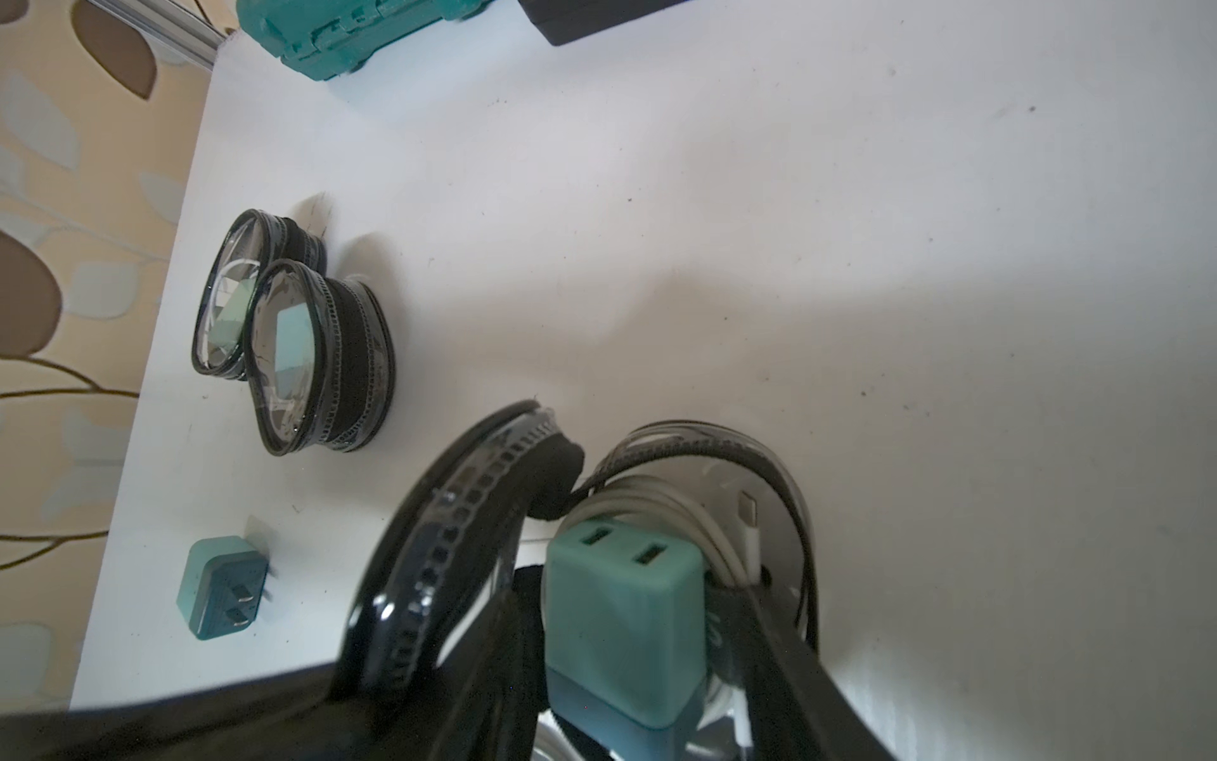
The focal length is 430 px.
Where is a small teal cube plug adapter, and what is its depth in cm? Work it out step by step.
Location: (225, 566)
Endpoints: (182, 578), (260, 598)
Size in the image = sqrt((260 - 182)^2 + (598 - 578)^2) = 81 px
True size: about 4.7 cm
Depth = focal length * true size / size in the image = 430 * 4.7 / 81 = 25.0 cm
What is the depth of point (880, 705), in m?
0.111
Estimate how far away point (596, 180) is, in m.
0.183
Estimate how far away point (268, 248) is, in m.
0.259
